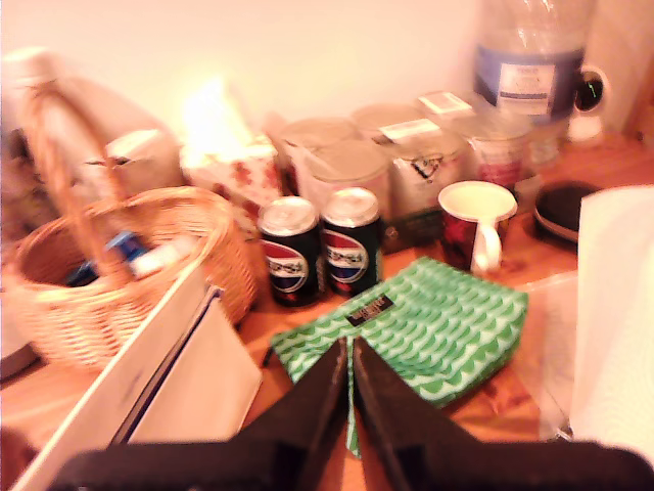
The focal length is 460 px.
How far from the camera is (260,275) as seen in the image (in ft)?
1.872

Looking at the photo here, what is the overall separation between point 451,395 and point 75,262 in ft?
1.313

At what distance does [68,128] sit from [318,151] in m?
0.285

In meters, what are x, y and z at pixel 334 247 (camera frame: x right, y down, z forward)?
(0.001, -0.004, 0.485)

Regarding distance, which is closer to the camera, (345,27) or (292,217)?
(292,217)

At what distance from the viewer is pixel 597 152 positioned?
2.595 ft

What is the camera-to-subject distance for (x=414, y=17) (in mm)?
674

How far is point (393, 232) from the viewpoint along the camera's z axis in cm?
57.9

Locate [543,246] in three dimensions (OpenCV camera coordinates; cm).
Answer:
(26.3, -0.6, 58.4)

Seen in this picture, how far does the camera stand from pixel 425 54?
70.9 cm

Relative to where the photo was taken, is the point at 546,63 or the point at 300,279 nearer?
the point at 300,279

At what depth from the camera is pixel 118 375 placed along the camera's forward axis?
0.248 meters

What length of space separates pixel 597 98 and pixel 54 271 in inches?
32.20

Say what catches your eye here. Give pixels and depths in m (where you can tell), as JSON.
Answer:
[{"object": "roll", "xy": [613, 318]}, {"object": "green pouch", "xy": [428, 327], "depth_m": 0.438}]

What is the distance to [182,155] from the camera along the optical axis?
0.590 metres

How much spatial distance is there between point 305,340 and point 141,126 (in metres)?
0.381

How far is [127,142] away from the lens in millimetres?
564
